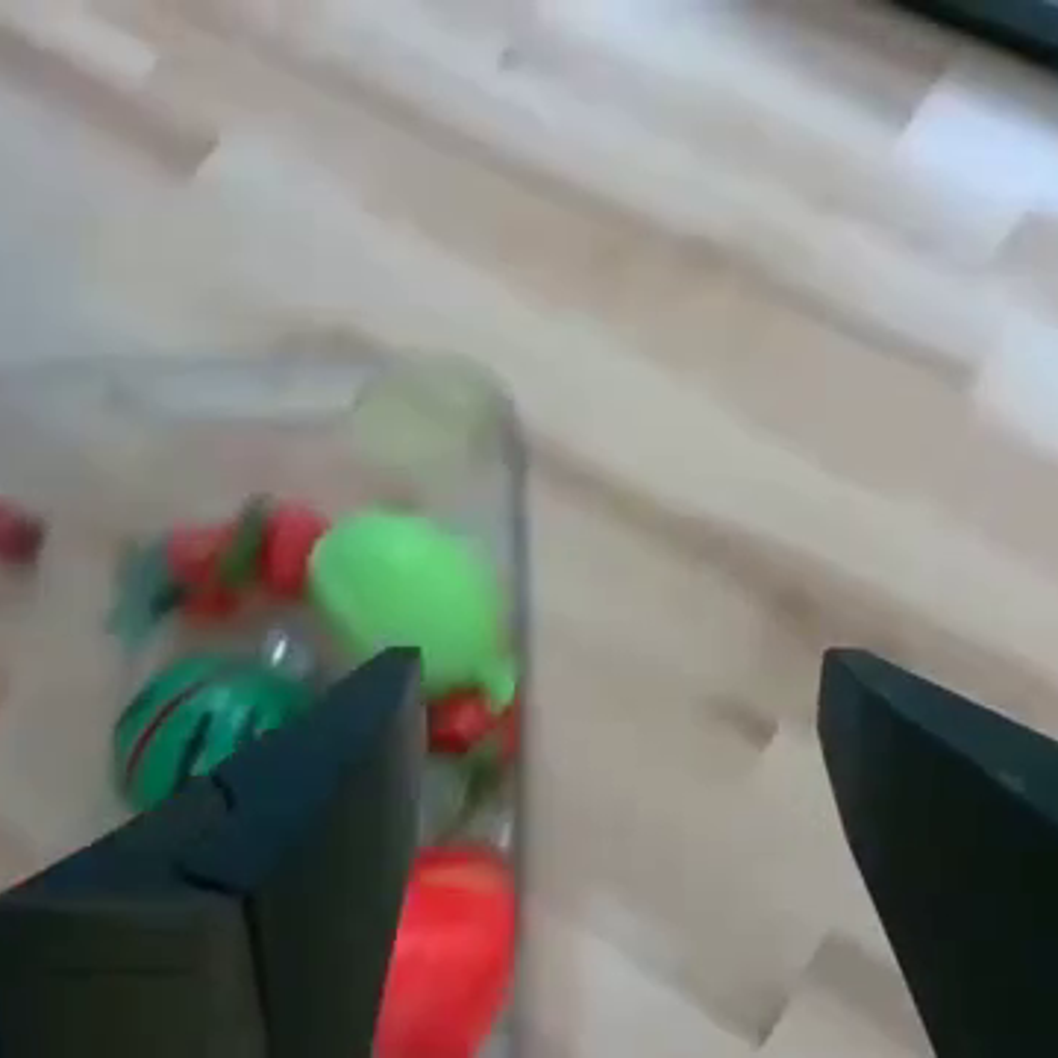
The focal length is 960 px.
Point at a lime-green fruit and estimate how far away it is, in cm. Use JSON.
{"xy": [401, 577], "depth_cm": 29.7}
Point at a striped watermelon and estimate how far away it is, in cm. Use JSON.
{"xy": [218, 700], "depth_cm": 28.1}
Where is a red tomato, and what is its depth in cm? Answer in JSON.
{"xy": [298, 527], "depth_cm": 32.3}
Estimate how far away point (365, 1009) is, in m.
0.083
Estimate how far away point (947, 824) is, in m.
0.080
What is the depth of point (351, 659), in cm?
33.2
